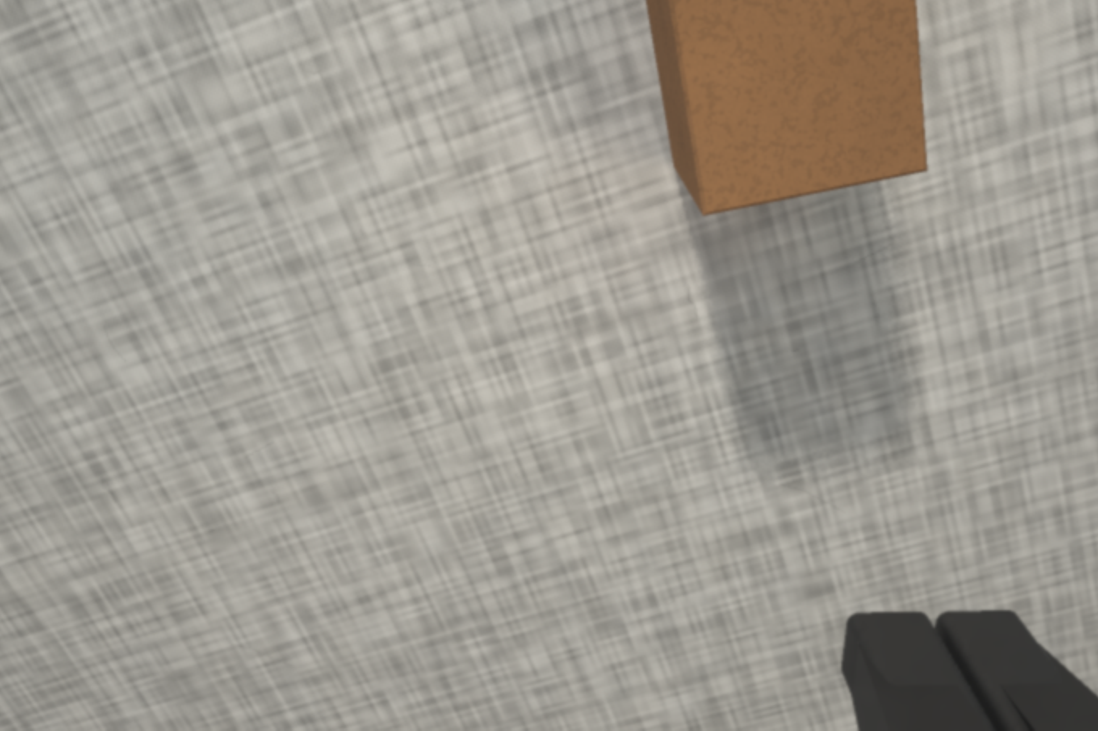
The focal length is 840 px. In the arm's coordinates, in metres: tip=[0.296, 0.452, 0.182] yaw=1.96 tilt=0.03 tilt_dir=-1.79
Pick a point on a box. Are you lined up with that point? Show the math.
Box: at (787, 73)
Going straight down, the gripper lands at: (718, 261)
Error right in the picture ≈ 0.001 m
Error up in the picture ≈ 0.057 m
Picture right, in the arm's axes = (cos(yaw), sin(yaw)) = (cos(1.96), sin(1.96)) = (-0.379, 0.925)
Picture up, in the arm's axes = (-sin(yaw), cos(yaw)) = (-0.925, -0.379)
Move = error right × picture right + error up × picture up = 0.001 × (-0.379, 0.925) + 0.057 × (-0.925, -0.379) = (-0.053, -0.021) m
Target = tip + move = (0.296, 0.452) + (-0.053, -0.021) = (0.243, 0.431) m
Distance to move = √((-0.053)² + (-0.021)²) = 0.057 m
Lined up (within 0.02 m)? 0.057 ≥ 0.02, so no
